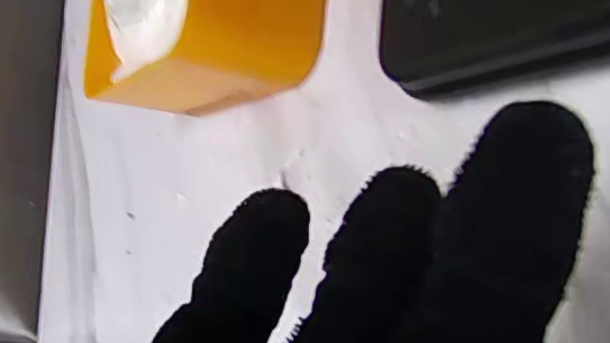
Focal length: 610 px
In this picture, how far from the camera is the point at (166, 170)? It's about 34.1 centimetres away.
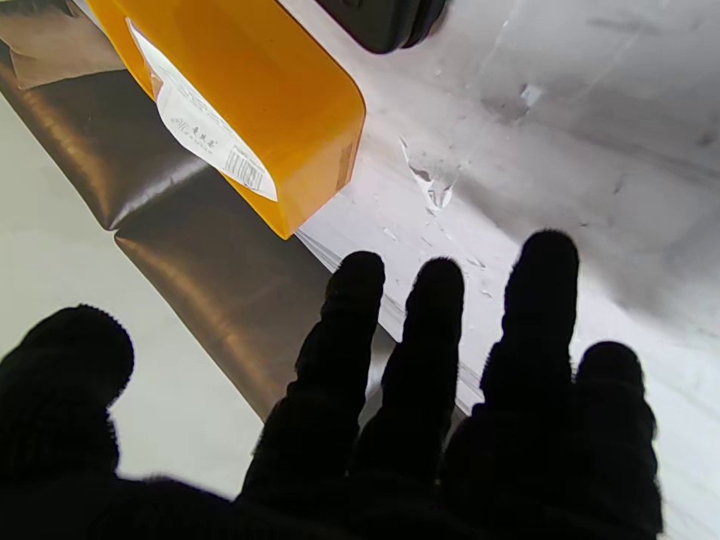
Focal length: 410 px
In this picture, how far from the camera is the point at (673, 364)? It's about 15.5 centimetres away.
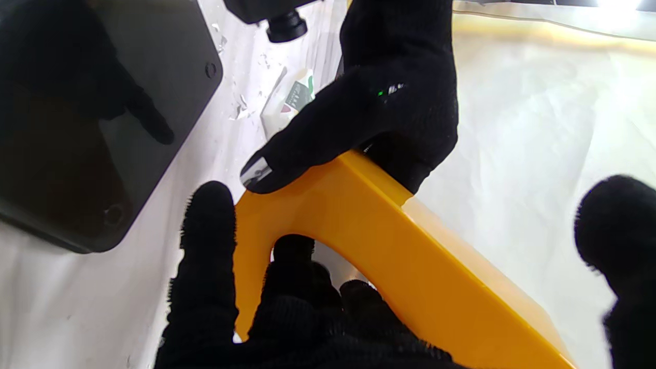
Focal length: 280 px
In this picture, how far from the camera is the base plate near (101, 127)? It's about 13.5 centimetres away.
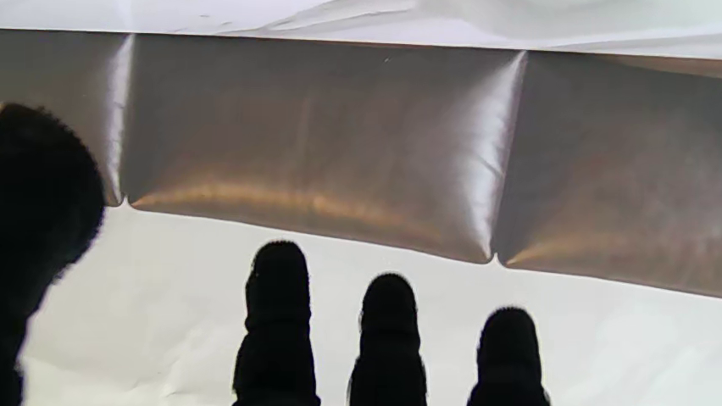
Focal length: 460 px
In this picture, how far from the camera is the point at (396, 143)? It's about 44.1 centimetres away.
